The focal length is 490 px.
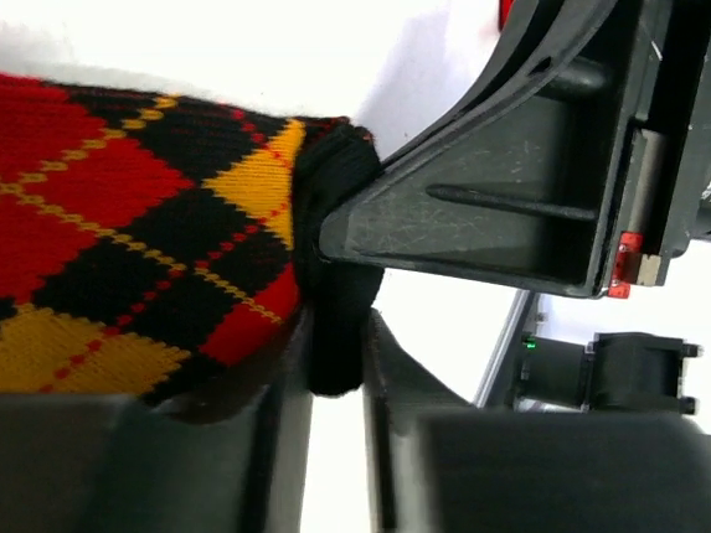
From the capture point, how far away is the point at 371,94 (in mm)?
183

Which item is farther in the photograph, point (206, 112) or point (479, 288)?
point (479, 288)

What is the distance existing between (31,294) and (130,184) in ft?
0.087

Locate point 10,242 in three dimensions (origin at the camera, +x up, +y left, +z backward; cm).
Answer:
(0.4, 5.7, -8.0)

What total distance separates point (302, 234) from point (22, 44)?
0.073 metres

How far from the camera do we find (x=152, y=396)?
0.104 m

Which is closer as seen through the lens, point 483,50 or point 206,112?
point 206,112

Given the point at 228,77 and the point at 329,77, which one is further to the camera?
the point at 329,77

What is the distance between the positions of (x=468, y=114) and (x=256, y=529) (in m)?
0.119

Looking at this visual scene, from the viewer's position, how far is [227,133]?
0.109 m

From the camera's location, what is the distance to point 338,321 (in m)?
0.137

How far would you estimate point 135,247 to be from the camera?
0.096 metres

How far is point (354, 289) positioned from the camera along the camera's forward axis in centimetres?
14.1

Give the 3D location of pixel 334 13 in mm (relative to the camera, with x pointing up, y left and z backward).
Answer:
(83, 7, -156)

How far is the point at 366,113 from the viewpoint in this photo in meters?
0.182

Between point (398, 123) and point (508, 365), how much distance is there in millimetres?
306

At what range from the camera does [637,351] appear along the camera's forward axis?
0.412 m

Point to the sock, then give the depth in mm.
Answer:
(99, 243), 91 mm
